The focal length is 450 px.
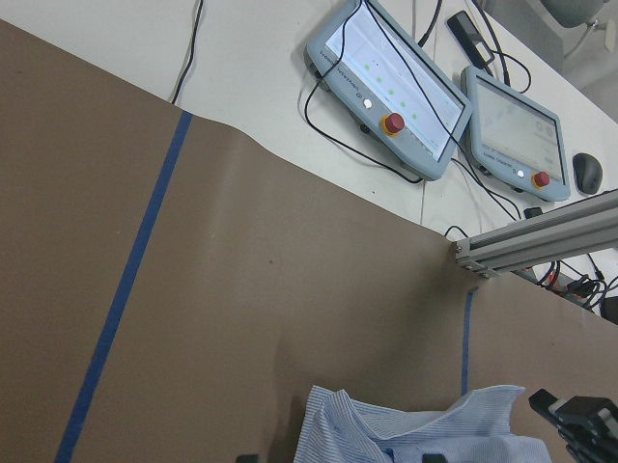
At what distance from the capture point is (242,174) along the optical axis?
1.464 feet

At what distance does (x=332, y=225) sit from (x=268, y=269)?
3.78 inches

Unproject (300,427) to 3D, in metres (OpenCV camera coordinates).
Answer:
(-0.008, 0.177, 0.409)

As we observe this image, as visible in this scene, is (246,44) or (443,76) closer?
(246,44)

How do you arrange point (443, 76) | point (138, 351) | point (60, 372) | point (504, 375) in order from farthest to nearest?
point (443, 76) > point (504, 375) > point (138, 351) > point (60, 372)

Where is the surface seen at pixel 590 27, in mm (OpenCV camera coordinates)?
(1248, -919, 1981)

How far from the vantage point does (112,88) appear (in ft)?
1.311

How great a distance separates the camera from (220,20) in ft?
2.037

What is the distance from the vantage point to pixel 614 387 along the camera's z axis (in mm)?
704

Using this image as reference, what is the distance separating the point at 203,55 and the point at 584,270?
2.817 ft

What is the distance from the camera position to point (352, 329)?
46.8cm

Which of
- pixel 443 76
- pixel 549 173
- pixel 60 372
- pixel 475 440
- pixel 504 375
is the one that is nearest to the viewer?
pixel 60 372

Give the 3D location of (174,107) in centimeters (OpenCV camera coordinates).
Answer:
(-12.8, -12.0, 42.7)

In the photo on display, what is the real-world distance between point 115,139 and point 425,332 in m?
0.384

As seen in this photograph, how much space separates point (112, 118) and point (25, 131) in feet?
0.224

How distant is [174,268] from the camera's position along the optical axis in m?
0.386

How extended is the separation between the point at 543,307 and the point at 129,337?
0.573 metres

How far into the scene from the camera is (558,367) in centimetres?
64.0

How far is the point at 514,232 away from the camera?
1.690 ft

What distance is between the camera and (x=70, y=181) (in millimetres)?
361

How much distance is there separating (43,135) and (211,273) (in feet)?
0.575

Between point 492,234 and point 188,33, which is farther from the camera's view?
point 188,33

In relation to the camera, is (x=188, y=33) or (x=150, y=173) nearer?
(x=150, y=173)
